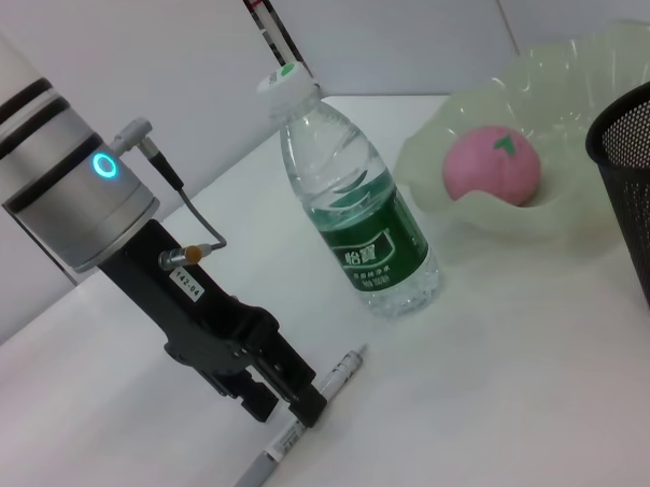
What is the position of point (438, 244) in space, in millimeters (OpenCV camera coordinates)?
(87, 1, 500)

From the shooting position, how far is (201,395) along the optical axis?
49.9 cm

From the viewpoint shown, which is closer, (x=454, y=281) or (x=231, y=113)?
(x=454, y=281)

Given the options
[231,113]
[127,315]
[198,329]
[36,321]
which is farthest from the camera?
[231,113]

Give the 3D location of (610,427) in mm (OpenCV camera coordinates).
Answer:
(133, 86, 307)

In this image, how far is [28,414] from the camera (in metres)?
0.619

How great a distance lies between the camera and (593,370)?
1.105 feet

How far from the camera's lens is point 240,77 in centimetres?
91.2

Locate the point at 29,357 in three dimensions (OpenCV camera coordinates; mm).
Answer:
(-327, 126, 730)

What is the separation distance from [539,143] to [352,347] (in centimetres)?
23.3

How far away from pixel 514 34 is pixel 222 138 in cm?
45.8

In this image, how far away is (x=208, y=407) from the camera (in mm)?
482

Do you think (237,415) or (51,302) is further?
(51,302)

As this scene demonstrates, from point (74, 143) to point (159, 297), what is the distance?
0.090m

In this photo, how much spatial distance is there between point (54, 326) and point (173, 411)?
0.336 meters

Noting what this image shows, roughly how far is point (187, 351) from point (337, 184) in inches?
5.29

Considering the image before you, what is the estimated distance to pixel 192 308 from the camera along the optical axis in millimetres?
354

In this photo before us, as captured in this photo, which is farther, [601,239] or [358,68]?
[358,68]

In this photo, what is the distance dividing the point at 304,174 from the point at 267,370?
121 millimetres

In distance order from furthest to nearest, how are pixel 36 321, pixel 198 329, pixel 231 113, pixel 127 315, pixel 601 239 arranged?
1. pixel 231 113
2. pixel 36 321
3. pixel 127 315
4. pixel 601 239
5. pixel 198 329

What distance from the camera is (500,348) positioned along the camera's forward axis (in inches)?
14.99

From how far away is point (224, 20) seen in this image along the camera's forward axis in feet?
2.898

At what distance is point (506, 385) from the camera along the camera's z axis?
35.8 cm
